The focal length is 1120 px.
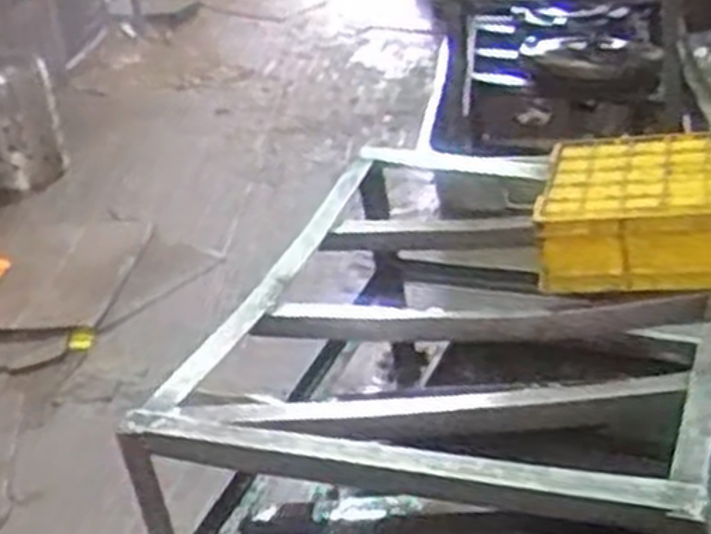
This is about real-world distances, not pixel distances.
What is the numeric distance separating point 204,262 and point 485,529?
2.476ft

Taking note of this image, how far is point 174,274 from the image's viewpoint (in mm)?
1990

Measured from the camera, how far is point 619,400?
3.313ft

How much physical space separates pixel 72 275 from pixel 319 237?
0.839 meters

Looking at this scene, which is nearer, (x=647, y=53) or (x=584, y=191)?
(x=584, y=191)

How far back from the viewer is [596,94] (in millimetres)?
2318

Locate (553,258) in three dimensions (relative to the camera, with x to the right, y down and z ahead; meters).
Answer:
(0.212, -0.009, 1.191)

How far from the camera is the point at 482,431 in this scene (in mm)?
1031

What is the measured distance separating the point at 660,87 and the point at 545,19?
0.418 m

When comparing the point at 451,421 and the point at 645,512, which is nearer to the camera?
the point at 645,512

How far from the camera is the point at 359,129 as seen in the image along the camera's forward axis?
8.820 ft

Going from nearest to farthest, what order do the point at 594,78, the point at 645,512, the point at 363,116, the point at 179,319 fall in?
the point at 645,512 < the point at 179,319 < the point at 594,78 < the point at 363,116

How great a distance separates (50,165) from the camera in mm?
2365

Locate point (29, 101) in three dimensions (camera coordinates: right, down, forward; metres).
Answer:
(-0.671, -0.342, 2.318)

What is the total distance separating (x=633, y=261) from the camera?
117.7 centimetres

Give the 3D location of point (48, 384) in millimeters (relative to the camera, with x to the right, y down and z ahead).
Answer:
(-445, 170, 1656)

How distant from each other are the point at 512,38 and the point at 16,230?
116.2 centimetres

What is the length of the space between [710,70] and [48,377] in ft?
5.898

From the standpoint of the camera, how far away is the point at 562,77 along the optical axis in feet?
7.520

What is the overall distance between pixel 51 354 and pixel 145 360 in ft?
0.525

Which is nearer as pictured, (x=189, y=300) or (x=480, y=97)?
(x=189, y=300)

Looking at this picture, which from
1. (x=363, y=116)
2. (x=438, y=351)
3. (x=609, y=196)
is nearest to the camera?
(x=609, y=196)

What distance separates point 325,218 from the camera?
53.92 inches
